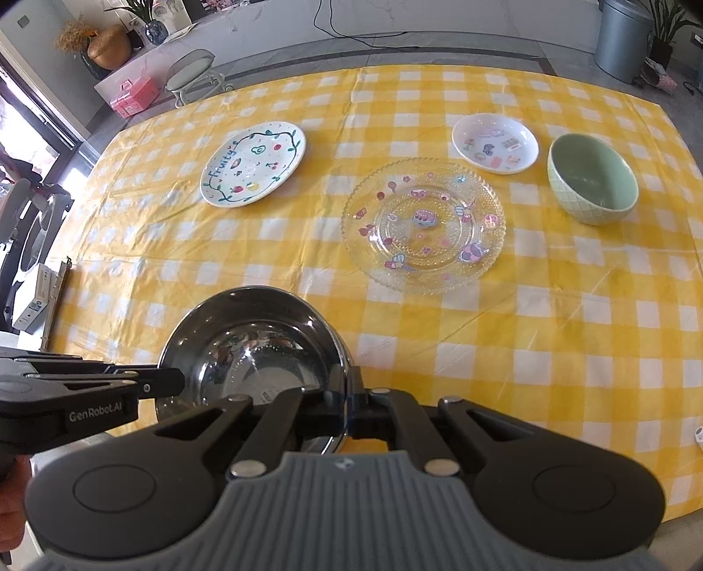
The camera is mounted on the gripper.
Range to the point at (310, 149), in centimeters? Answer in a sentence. The point at (310, 149) lies at roughly 37.4cm from the camera.
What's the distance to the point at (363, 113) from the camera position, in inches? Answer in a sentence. Relative to the camera, the point at (363, 113) sits at a depth of 15.0in.
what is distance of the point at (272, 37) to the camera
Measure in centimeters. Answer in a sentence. Measured from the camera, the point at (272, 37) is 130.9cm away.
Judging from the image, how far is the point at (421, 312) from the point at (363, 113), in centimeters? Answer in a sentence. The actual distance between the point at (421, 312) and the point at (363, 113) is close to 27.7cm.
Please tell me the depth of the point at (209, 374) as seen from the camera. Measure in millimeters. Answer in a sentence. Measured from the camera, the point at (209, 374) is 187mm away.
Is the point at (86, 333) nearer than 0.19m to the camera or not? no
